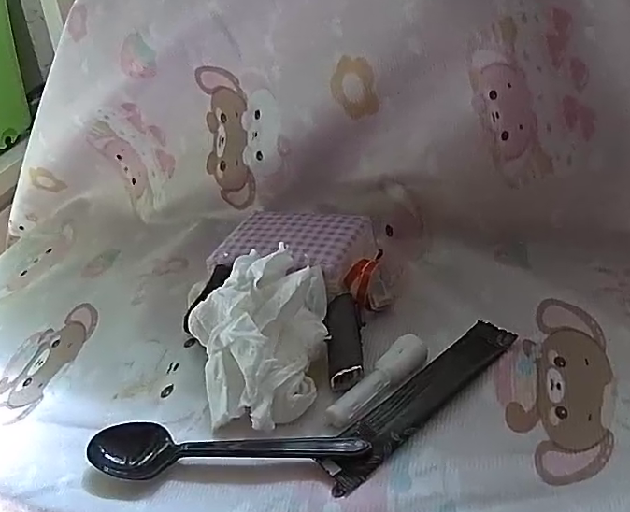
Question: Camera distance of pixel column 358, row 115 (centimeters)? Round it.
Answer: 30

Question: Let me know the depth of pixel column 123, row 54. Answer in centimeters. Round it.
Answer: 34

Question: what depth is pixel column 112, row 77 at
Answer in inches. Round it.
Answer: 14

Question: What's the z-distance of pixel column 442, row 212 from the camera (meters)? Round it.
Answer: 0.31

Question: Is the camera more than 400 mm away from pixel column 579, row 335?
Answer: no

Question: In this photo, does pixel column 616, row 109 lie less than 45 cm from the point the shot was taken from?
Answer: yes

